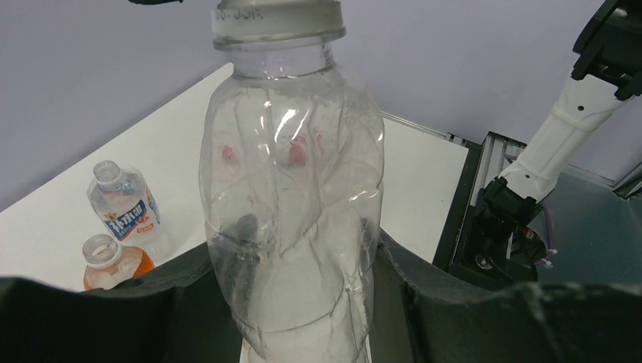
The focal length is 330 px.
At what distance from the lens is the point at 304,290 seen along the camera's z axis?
0.267 feet

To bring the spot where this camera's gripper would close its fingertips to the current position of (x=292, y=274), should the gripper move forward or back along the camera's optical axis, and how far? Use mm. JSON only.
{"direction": "back", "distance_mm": 70}

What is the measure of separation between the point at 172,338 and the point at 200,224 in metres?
0.554

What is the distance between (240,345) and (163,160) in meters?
0.648

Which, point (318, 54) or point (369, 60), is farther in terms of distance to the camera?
point (369, 60)

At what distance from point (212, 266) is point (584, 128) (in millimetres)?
465

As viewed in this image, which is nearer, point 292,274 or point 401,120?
point 292,274

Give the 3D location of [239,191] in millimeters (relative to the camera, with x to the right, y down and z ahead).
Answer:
(-18, 1, 73)

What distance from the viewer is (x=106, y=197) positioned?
0.406 m

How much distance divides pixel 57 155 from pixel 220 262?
0.718m

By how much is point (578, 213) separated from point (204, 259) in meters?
0.802

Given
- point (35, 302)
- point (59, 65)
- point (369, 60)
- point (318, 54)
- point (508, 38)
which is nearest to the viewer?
point (35, 302)

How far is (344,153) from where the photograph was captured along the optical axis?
0.082 m

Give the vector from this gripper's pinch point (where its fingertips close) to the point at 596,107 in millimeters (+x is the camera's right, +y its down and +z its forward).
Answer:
(319, -105, 216)

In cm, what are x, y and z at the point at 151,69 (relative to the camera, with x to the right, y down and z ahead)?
(-37.8, -26.2, 73.0)

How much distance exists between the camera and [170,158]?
682mm

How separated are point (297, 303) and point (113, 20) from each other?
734 millimetres

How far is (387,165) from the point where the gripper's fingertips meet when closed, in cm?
58.7

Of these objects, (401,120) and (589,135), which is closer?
(589,135)

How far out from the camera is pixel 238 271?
79 millimetres

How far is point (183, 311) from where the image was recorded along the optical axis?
0.066m

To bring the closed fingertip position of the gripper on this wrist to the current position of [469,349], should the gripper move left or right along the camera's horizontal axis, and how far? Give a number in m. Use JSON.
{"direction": "right", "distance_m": 0.026}

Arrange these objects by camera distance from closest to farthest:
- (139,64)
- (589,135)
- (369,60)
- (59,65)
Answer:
(589,135) → (59,65) → (139,64) → (369,60)

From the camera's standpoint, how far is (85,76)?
1.987 ft

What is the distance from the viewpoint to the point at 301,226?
3.05 inches

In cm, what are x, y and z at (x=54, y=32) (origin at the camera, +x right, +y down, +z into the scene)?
(-43.7, -25.2, 53.4)

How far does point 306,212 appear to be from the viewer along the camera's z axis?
0.077 meters
